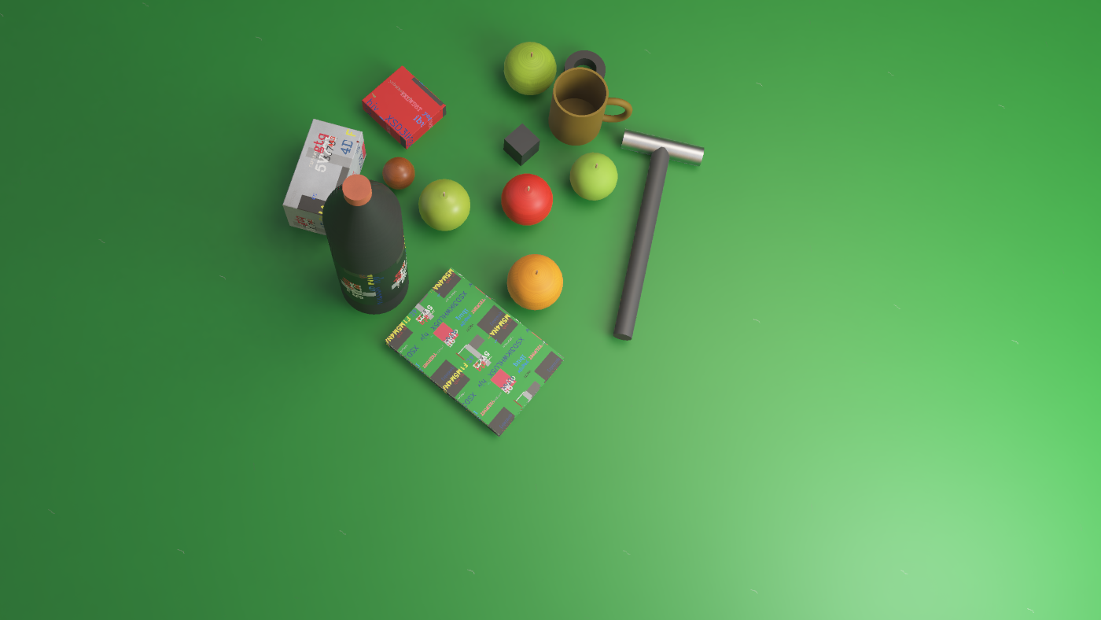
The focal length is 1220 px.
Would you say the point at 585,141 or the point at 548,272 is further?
the point at 585,141

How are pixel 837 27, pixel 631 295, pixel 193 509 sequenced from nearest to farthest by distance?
1. pixel 193 509
2. pixel 631 295
3. pixel 837 27

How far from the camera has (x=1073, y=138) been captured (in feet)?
5.68

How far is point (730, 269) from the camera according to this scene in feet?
5.36

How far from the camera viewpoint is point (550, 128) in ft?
5.48

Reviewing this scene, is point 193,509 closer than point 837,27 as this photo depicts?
Yes

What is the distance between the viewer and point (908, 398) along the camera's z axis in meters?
1.60

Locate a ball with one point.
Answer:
[398, 173]

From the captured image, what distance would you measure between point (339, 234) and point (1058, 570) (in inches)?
38.72

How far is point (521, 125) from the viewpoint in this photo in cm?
163.6

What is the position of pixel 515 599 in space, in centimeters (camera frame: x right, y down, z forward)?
(-4.2, 35.1, 148.2)

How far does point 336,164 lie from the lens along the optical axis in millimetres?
1557

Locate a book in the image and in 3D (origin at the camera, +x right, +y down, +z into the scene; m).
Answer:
[474,351], at (-0.097, 0.052, 1.556)

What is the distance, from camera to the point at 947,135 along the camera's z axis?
67.62 inches

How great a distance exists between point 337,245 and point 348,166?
230 millimetres

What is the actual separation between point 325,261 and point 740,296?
0.55 m

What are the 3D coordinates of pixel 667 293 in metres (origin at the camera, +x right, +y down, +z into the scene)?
(0.154, -0.021, 1.615)

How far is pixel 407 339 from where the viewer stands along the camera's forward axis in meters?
1.55

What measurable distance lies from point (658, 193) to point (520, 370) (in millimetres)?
306
